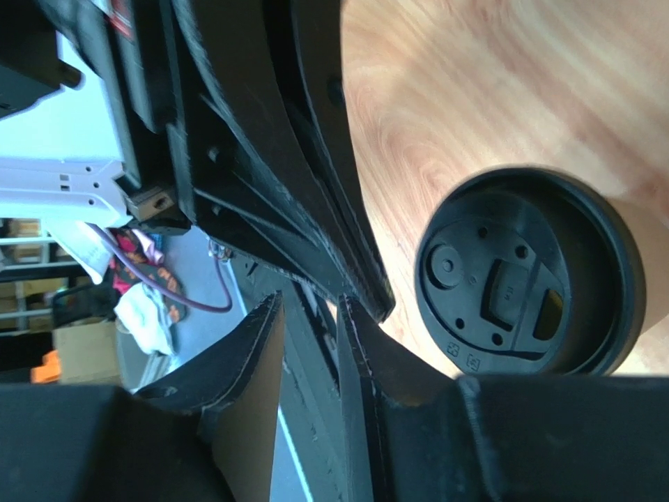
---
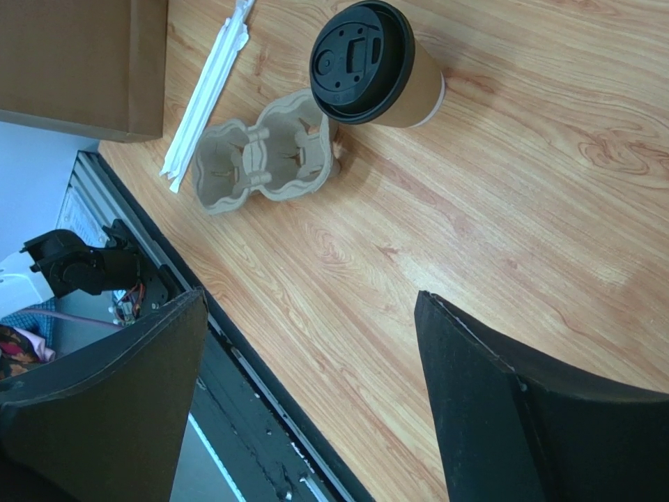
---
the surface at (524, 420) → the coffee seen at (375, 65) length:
28.4 cm
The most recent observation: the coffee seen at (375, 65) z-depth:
31.2 cm
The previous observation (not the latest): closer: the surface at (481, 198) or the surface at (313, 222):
the surface at (313, 222)
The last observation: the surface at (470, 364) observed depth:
9.8 cm
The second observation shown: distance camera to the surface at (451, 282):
39.0 cm
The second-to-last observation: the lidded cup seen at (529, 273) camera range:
15.7 cm
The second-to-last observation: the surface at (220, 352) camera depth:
9.2 cm
